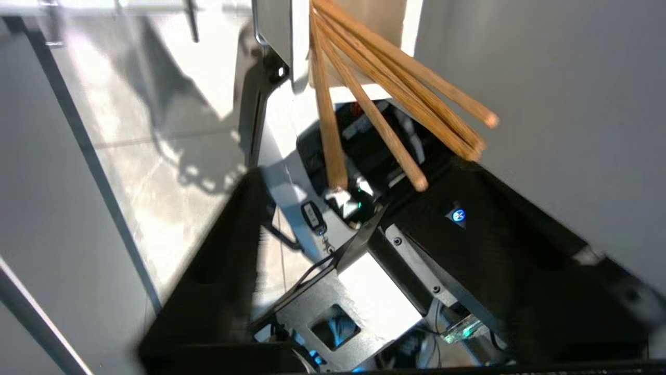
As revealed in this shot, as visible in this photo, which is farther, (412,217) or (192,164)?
(192,164)

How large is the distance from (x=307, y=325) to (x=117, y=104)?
586mm

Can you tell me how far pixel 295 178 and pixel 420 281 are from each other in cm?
29.6

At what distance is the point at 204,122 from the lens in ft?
2.463

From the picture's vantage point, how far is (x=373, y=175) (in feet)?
2.275

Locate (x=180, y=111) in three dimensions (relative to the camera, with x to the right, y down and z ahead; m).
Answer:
(-0.326, -0.177, 0.721)

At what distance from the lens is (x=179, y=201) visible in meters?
0.833

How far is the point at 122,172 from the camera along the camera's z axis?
74.2 centimetres

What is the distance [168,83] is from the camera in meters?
0.686

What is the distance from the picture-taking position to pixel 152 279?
3.068ft

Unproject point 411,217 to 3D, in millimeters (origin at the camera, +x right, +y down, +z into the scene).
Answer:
(99, 30, 415)

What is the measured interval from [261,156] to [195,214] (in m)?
0.386

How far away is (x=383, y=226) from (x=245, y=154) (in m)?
0.504

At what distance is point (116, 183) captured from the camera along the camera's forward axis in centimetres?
74.9

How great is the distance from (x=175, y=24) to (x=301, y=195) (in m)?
0.408

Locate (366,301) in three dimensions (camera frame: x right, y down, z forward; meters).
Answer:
(0.045, 0.142, 0.438)

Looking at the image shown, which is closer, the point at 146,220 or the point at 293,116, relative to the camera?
the point at 293,116

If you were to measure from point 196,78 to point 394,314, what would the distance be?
0.602 m

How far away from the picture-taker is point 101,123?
26.79 inches

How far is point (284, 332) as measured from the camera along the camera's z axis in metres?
0.445
